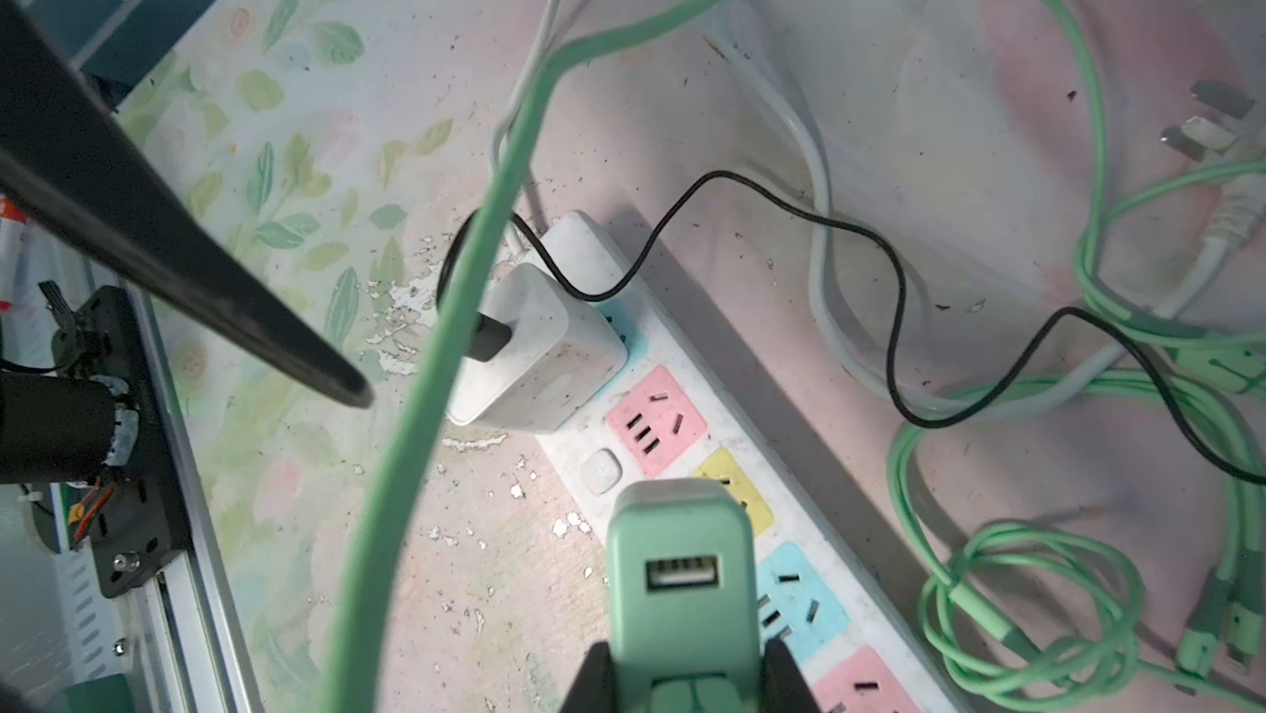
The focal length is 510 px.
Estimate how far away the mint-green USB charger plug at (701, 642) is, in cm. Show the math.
Real span ≈ 2.5 cm
Opposite edges: (611, 648), (759, 639)
Span in pixels = √((759 - 611)² + (648 - 639)²) = 148 px
Distance from the camera = focal length × real span / span in pixels = 510 × 2.5 / 148 = 8.6 cm
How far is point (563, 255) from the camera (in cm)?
24.0
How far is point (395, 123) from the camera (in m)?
0.325
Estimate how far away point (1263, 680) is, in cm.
17.5
